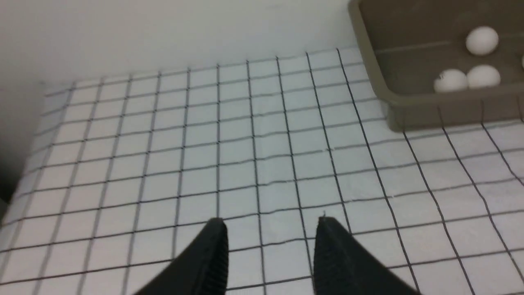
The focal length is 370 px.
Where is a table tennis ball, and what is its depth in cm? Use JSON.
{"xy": [483, 37], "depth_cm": 50.7}
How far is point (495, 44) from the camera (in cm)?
51.0
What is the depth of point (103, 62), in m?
0.585
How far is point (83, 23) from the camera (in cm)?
53.1
